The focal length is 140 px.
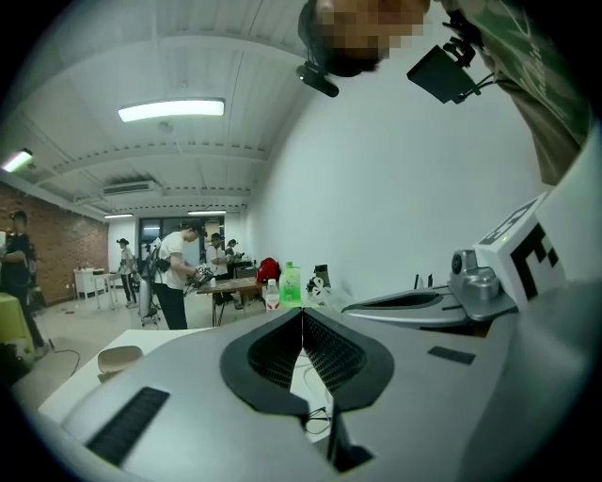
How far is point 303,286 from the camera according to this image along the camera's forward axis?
125.8 cm

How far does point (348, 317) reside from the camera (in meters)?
0.088

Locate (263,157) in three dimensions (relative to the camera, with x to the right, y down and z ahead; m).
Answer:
(-0.653, -1.513, 2.351)

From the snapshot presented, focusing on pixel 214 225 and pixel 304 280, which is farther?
pixel 214 225

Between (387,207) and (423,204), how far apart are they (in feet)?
0.522

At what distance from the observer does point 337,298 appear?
449 mm

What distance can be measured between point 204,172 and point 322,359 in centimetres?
367.2

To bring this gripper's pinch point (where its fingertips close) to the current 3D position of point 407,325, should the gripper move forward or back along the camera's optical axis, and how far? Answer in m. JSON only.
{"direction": "back", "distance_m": 0.036}

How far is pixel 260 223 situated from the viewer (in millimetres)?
2748

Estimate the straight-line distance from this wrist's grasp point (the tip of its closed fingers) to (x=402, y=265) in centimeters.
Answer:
56.9

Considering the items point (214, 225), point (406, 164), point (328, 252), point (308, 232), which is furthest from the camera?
point (214, 225)

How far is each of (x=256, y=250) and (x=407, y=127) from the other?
3.187 m

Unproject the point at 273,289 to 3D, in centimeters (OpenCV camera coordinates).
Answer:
(-11.1, 20.9, 57.7)

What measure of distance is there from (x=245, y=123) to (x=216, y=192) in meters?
2.445

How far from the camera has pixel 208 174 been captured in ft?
9.025

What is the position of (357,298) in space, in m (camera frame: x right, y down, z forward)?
(0.317, 0.320, 0.707)

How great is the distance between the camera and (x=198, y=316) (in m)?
2.075

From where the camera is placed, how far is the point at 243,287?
4.833ft

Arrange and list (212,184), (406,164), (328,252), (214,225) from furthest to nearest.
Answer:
(214,225)
(212,184)
(328,252)
(406,164)

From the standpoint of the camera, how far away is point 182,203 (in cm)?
367.9

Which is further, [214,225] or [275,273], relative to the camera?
[214,225]

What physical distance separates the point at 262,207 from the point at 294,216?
139.3 centimetres

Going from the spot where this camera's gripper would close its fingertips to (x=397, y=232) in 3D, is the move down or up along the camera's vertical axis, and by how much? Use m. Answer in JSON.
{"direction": "up", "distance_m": 0.087}

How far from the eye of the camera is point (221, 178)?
304.3cm

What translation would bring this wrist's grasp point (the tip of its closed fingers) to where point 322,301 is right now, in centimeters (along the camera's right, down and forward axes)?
(7.1, 16.2, 35.9)

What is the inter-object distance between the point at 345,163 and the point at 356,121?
0.848 feet

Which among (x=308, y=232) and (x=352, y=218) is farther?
(x=308, y=232)
